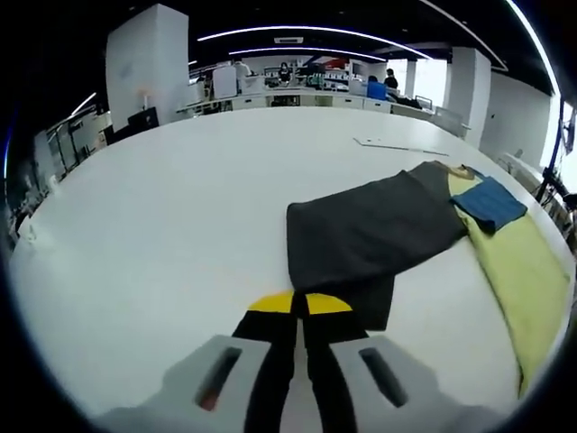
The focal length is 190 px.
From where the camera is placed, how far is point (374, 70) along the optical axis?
4744 millimetres

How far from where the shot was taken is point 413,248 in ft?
0.485

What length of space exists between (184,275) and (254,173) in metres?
0.174

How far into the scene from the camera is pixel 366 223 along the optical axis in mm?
174

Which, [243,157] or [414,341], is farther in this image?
[243,157]

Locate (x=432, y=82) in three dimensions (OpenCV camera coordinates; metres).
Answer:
(3.859, -3.679, 3.415)

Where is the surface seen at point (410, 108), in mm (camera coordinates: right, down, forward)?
(1568, -1419, 1999)

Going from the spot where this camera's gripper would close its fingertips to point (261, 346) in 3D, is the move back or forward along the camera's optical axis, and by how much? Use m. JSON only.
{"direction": "back", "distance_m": 0.067}

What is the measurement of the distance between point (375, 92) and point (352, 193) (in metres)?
2.580

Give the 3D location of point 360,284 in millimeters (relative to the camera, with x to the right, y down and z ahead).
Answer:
(45, 52, 124)

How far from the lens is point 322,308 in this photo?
89mm

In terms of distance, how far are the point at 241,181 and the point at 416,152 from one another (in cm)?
38.6

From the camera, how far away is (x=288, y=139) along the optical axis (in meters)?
0.389

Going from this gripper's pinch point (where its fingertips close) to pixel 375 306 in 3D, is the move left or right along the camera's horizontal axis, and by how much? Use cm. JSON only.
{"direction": "right", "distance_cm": 5.6}

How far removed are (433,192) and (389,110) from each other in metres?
2.414

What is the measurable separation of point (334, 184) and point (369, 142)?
0.218 meters

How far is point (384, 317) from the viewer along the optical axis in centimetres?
10.4

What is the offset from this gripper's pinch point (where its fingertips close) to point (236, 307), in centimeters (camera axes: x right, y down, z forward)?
(-3.9, 1.5, -1.1)

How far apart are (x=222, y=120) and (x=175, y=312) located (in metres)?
0.710

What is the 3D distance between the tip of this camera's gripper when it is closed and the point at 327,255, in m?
0.036

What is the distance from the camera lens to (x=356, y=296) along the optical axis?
117 mm

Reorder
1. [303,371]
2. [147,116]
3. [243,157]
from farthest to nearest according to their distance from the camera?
[147,116], [243,157], [303,371]

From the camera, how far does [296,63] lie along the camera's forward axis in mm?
4933

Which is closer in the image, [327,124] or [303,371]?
[303,371]

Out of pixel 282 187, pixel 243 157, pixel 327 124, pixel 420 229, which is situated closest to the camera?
pixel 420 229

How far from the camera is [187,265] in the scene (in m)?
0.138

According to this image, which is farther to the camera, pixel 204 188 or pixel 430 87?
pixel 430 87
